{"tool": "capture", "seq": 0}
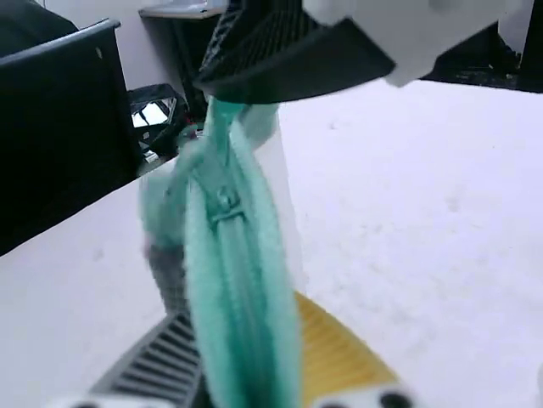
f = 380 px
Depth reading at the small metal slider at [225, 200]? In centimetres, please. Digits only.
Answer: 10.6
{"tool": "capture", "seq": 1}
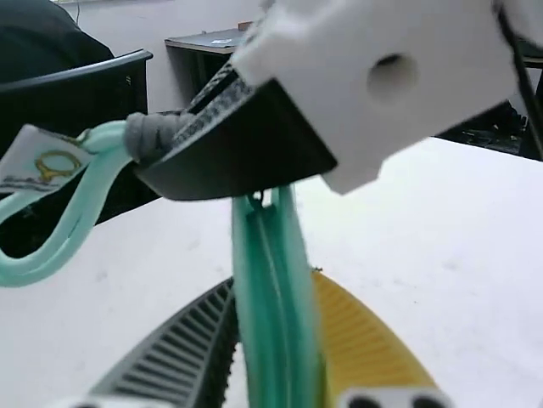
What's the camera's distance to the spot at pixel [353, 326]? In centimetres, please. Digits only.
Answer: 10.4
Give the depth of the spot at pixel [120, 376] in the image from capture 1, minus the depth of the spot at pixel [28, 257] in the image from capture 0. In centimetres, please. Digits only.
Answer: -34.3
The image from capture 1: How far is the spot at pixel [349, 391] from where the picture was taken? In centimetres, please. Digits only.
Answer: 8.0
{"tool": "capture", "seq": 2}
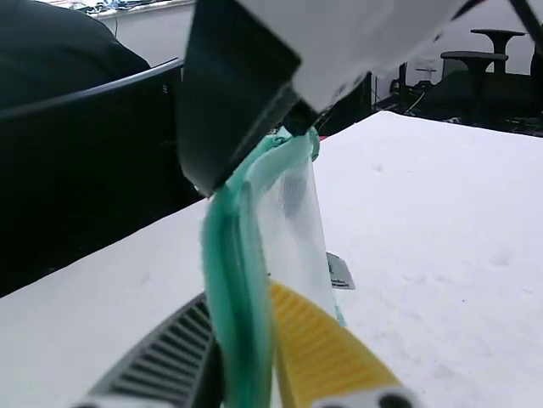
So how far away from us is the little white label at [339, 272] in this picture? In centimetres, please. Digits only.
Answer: 41.3
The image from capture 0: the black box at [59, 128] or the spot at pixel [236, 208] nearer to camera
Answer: spot at pixel [236, 208]
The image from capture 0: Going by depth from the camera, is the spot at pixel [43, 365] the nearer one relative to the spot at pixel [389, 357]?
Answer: no
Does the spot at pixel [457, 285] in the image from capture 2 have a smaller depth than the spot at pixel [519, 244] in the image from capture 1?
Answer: yes
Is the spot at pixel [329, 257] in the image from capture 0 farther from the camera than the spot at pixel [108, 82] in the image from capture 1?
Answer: no
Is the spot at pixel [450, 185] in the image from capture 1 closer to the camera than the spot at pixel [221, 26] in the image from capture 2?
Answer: no
